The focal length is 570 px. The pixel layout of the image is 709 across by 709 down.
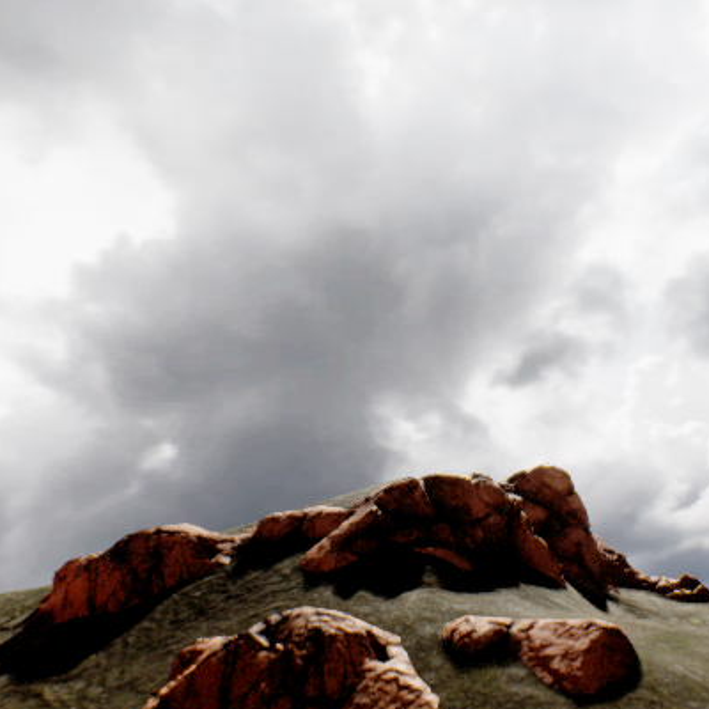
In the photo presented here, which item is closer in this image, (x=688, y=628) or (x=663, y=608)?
(x=688, y=628)

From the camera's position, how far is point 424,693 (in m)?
13.6

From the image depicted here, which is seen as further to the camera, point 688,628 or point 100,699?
point 688,628

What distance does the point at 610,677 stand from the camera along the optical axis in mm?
12629

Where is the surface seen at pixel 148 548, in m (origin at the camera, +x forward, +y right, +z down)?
(26.78, -8.86, 8.96)

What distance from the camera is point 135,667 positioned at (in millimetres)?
19968

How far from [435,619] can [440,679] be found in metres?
2.84

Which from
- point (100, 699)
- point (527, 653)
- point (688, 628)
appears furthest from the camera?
point (688, 628)

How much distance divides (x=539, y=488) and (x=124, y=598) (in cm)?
2316

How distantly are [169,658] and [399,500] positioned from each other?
1038 cm

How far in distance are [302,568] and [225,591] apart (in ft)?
10.2

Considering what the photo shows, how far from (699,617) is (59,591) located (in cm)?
2962

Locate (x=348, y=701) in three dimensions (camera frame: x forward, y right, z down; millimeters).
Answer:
(14029, -33, 8697)

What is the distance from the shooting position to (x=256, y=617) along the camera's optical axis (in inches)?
804

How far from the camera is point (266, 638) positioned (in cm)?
1617

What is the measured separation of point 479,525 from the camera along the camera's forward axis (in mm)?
24184

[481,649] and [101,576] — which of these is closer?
[481,649]

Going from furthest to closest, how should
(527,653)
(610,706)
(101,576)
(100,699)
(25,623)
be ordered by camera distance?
(25,623), (101,576), (100,699), (527,653), (610,706)

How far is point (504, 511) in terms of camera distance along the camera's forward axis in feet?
83.2

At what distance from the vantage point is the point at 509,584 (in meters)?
20.9

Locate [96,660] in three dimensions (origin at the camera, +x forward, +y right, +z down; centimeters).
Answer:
(2116, -869, 1088)

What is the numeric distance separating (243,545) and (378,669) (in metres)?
14.0

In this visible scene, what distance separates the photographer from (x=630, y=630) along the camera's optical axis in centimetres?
1644
